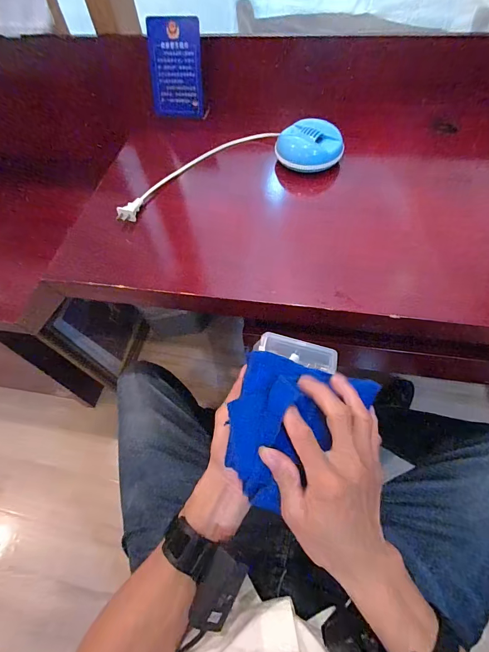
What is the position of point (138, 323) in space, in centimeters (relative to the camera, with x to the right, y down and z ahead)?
(-38.8, -0.9, 123.4)

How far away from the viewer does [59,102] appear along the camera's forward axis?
850mm

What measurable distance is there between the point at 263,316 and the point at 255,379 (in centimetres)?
96.5

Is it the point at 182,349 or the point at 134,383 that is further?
the point at 182,349

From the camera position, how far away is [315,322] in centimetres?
123.7

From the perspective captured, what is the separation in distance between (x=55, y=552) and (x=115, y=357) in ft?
2.147

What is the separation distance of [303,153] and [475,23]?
0.349 m

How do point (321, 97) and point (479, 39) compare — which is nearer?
point (479, 39)

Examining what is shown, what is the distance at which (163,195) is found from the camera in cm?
107.2

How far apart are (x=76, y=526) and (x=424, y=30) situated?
1.603 metres

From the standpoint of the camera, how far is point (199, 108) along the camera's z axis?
2.204 feet

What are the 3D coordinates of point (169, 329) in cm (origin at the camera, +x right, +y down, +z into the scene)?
(-28.8, 1.4, 128.7)

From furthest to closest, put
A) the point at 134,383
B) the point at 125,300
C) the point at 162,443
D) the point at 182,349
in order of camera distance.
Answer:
1. the point at 182,349
2. the point at 125,300
3. the point at 134,383
4. the point at 162,443

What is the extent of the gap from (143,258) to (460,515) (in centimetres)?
109.1

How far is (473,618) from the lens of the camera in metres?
0.409

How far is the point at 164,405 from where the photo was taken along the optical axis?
0.604 meters

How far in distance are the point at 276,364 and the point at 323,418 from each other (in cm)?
6.9

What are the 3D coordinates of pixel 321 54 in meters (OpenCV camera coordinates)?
(0.154, -0.547, 0.676)

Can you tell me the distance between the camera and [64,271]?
3.704 feet

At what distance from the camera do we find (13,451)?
65.22 inches

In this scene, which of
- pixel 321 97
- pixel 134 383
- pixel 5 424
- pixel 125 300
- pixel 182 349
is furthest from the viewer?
pixel 5 424

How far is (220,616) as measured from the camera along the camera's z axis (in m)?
0.303
